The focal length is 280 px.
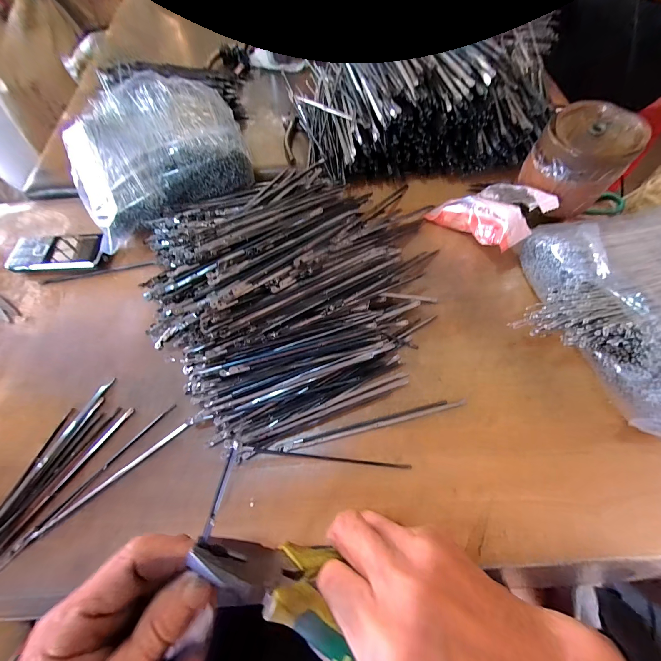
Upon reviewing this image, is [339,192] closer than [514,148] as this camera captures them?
Yes

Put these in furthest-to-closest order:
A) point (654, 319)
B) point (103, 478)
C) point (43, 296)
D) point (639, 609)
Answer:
point (639, 609) > point (43, 296) > point (103, 478) > point (654, 319)

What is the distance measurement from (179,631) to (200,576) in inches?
0.91

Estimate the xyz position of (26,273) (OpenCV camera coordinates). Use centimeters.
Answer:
(-40.1, -7.5, 36.8)

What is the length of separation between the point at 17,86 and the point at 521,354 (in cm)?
178.8

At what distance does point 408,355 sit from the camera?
299 mm

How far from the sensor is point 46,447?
277mm

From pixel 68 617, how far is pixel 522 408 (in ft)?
1.123

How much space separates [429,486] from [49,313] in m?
0.482

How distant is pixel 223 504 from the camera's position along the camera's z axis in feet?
0.821

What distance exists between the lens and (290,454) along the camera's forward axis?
0.269 meters

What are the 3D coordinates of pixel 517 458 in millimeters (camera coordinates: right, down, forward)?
(169, 115, 252)

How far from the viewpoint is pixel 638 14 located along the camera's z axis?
560 mm

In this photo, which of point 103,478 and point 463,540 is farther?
point 103,478

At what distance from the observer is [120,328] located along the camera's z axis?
32.8cm

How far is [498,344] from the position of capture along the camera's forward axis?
0.979 ft

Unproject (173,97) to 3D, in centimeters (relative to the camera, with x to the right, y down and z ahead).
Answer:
(-22.4, -33.2, 39.8)

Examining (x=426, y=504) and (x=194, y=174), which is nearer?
(x=426, y=504)

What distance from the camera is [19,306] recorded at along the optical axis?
1.152 feet

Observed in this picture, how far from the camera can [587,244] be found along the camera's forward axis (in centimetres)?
25.6

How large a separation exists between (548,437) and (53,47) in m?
1.903

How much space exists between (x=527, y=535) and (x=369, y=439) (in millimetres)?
145

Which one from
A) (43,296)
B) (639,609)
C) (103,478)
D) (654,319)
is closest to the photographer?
(654,319)
